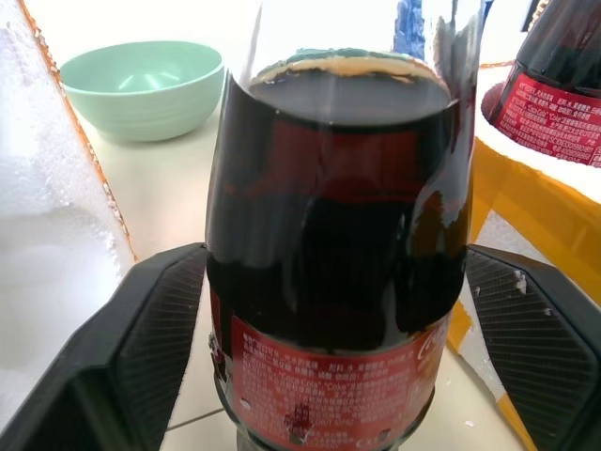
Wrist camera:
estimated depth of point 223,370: 8.3 cm
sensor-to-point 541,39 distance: 11.8 cm
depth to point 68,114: 10.3 cm
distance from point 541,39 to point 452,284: 9.7 cm
